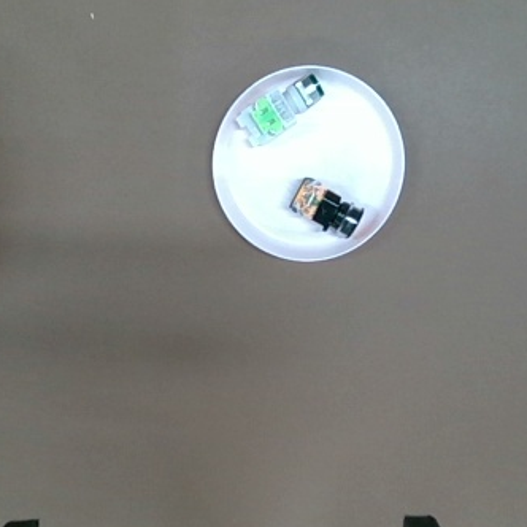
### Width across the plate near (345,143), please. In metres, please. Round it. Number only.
0.19

